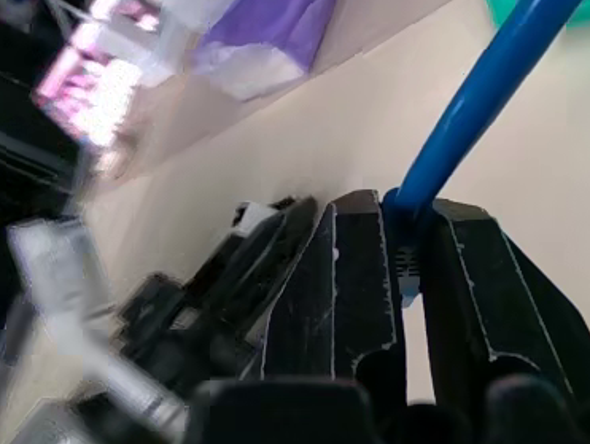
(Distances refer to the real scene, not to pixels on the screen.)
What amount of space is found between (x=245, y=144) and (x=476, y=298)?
1.148 ft

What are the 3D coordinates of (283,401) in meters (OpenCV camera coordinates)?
(-0.001, 0.017, 0.061)

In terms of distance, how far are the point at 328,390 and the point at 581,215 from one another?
0.497 feet

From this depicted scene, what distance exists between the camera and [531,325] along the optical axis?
70 millimetres

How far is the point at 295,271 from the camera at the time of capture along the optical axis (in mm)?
82

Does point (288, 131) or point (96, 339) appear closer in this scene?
point (96, 339)

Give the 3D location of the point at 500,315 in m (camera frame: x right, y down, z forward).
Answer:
(0.023, 0.011, 0.071)

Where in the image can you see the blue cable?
[554,10]

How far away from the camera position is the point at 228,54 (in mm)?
390

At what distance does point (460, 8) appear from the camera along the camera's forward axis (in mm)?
283

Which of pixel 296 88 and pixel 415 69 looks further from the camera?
pixel 296 88

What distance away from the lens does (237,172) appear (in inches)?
15.94

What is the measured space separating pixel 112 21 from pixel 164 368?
0.45m

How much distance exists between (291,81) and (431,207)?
1.005 feet

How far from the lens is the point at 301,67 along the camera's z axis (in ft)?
1.24

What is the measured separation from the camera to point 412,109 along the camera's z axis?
0.921ft

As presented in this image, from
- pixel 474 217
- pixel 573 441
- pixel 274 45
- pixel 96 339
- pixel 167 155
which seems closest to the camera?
pixel 573 441

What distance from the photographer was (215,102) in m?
0.49
